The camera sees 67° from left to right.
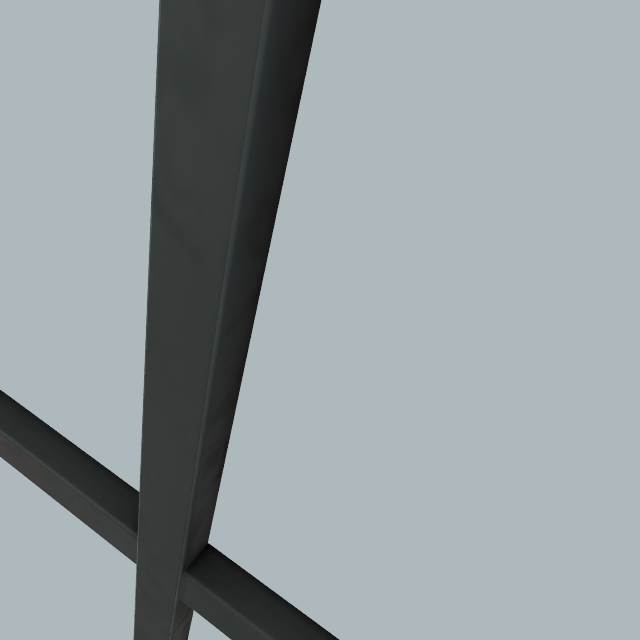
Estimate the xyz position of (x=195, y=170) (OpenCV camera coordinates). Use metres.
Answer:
(-0.043, -0.051, 0.165)

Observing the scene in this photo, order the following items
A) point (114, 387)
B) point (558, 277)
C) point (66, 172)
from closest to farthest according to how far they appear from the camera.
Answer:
point (558, 277), point (66, 172), point (114, 387)

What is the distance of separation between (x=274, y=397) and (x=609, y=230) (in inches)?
6.29

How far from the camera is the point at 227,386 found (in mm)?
232

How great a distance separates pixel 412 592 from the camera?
0.835ft

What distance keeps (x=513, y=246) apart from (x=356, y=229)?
5.5 centimetres

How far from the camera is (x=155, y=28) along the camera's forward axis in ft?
0.591

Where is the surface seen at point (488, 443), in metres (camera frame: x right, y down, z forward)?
(0.067, 0.049, 0.190)

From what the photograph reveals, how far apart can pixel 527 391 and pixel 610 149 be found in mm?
84

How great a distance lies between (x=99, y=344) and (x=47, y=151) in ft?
0.372

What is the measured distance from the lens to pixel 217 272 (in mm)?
181

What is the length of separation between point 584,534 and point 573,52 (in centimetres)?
17.0

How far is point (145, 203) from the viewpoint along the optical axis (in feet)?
0.731

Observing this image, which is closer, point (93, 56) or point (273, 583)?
point (93, 56)

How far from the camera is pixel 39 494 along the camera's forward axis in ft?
1.517

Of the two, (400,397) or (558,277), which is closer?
(558,277)

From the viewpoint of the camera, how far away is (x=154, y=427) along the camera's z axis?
0.826 ft

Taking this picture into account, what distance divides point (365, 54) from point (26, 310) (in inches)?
11.02

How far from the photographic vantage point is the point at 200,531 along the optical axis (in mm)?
310

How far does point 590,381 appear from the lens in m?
0.160

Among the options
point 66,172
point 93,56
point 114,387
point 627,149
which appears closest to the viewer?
point 627,149

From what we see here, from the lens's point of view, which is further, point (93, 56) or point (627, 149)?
point (93, 56)

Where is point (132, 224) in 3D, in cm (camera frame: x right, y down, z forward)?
(-9.1, -4.6, 23.3)
